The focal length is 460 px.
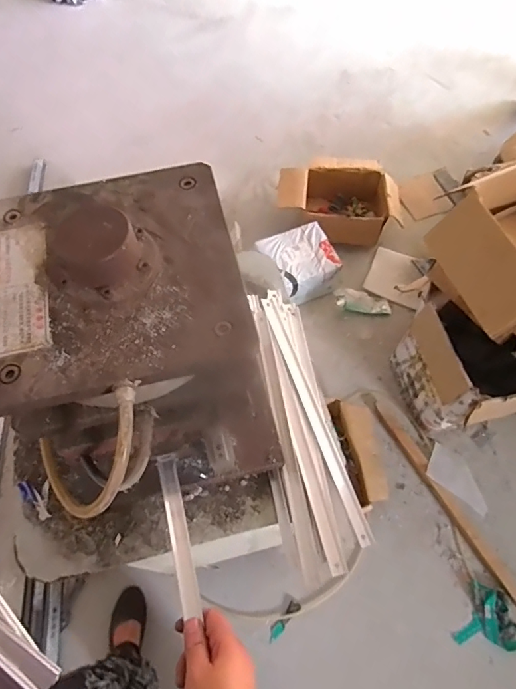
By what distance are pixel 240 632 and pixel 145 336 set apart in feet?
3.92

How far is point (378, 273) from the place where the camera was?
1.81 metres

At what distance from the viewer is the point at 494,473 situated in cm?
145.6

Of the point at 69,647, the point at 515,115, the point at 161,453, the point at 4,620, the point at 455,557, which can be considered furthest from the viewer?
the point at 515,115

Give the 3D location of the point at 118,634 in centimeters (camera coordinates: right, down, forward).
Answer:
(-37.1, 77.0, 120.3)

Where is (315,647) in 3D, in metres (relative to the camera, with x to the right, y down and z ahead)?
(0.159, 0.835, 1.261)

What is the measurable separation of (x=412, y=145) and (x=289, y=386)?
192.6cm

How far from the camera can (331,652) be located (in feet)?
4.11

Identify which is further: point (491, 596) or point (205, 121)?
point (205, 121)

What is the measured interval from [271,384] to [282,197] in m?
1.30

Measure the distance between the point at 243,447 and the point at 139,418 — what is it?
185 millimetres

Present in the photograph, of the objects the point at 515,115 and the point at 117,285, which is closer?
the point at 117,285

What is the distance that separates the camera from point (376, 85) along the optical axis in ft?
8.05

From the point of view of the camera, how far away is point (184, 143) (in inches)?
85.29

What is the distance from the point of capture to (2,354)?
0.36 metres

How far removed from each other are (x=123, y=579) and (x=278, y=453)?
0.99 metres

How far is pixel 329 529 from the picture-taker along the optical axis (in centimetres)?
53.6

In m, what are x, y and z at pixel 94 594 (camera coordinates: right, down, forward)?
(-0.461, 0.705, 1.273)

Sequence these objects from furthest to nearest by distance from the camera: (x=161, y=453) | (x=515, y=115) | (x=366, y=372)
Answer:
1. (x=515, y=115)
2. (x=366, y=372)
3. (x=161, y=453)

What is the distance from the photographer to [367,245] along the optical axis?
1830 mm

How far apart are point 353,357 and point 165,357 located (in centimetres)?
137.7

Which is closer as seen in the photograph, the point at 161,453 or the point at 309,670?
the point at 161,453

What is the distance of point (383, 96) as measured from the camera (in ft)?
7.74
